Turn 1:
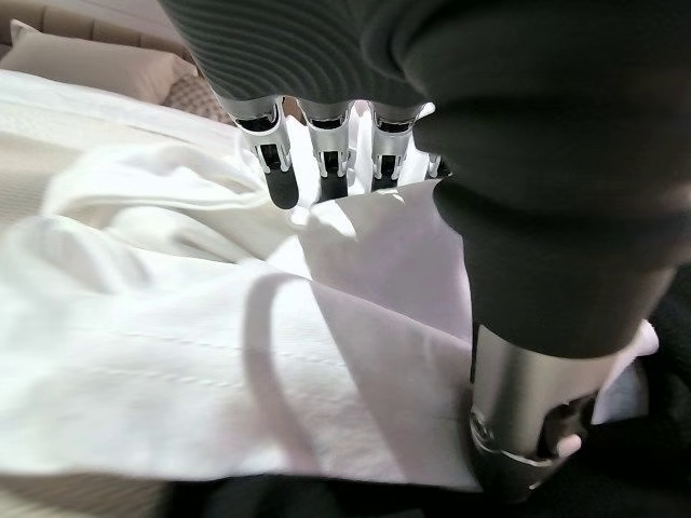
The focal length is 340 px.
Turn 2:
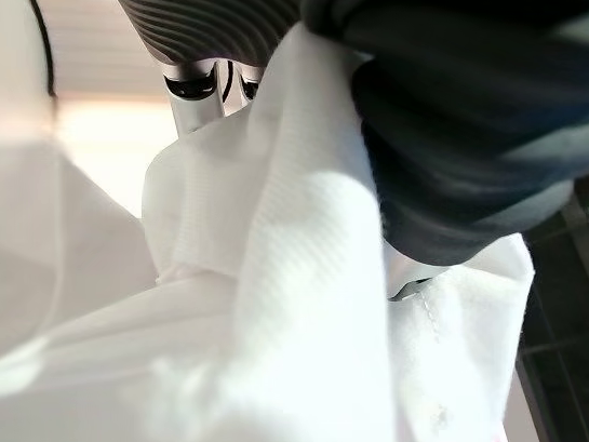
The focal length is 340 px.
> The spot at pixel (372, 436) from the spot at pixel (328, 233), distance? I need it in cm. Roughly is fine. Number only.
4
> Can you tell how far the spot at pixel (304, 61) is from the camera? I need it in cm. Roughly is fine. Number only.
6
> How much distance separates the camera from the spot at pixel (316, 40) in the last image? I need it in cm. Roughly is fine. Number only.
6
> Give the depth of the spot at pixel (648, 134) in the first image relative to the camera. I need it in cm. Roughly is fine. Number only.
4
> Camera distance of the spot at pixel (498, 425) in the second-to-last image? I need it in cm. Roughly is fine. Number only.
8
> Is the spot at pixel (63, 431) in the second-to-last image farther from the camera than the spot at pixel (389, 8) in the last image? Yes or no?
yes
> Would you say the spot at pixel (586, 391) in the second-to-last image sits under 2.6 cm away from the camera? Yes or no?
no
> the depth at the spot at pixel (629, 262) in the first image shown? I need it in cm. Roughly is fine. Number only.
5
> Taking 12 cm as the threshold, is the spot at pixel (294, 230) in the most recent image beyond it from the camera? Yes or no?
no
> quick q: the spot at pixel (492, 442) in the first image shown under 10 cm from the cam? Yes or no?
yes
